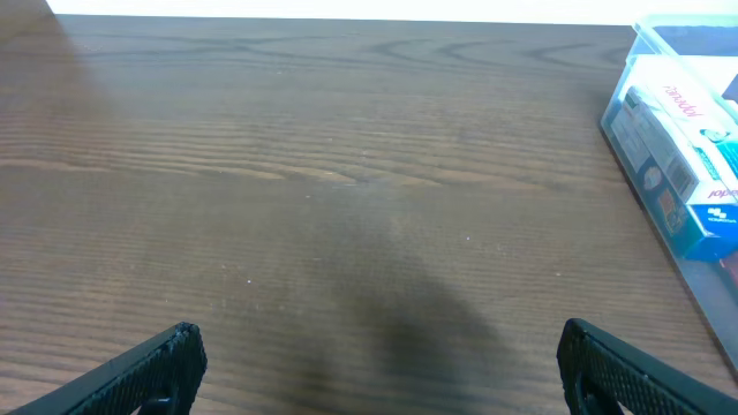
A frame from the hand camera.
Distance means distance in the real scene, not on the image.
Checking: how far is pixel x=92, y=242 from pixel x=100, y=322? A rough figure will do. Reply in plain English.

I'd say 7 cm.

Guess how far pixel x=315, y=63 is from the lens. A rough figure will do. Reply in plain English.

Its depth is about 46 cm.

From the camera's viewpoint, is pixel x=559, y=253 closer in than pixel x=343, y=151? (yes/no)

yes

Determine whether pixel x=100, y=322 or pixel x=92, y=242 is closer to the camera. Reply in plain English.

That would be pixel x=100, y=322.

